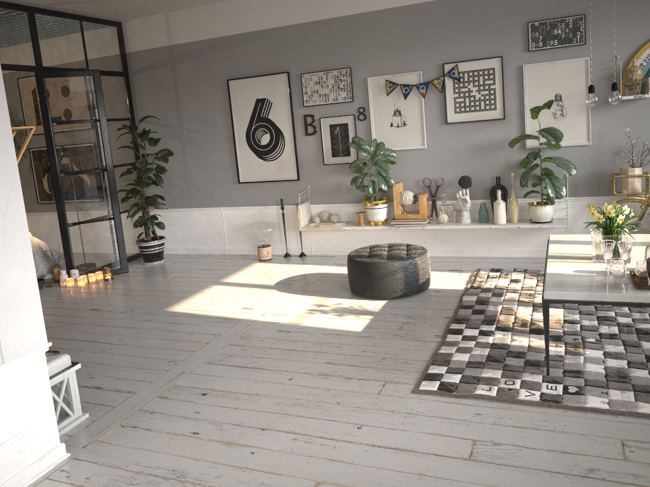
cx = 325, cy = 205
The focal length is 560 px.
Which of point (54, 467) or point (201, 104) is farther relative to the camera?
point (201, 104)

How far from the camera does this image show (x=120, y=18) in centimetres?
688

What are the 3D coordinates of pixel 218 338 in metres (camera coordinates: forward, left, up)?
(4.18, 0.79, -1.00)

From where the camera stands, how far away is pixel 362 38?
595 cm

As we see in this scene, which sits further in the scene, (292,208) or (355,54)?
(292,208)

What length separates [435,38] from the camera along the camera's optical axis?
5.67 metres

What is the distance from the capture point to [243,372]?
3.56 m

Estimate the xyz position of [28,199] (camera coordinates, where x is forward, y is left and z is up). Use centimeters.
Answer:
(827, 437, 8)

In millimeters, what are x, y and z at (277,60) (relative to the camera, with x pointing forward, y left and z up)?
(6367, 543, 1641)

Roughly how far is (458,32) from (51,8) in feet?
14.2

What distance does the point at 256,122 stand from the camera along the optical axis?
6575mm

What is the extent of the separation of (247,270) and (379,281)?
1968 mm

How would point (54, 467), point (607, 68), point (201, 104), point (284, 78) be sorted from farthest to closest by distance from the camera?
1. point (201, 104)
2. point (284, 78)
3. point (607, 68)
4. point (54, 467)

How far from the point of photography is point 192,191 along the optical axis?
7.12 m

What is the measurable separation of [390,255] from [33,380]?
2965 millimetres

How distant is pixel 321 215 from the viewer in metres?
6.33

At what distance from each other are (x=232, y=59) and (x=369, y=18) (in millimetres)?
1723

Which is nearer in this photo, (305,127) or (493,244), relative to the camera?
(493,244)

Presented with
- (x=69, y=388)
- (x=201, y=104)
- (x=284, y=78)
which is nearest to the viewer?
(x=69, y=388)

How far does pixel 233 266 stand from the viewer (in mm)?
6367

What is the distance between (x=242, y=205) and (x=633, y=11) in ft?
14.9

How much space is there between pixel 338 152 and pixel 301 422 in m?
3.76

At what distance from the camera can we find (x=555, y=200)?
5470 millimetres
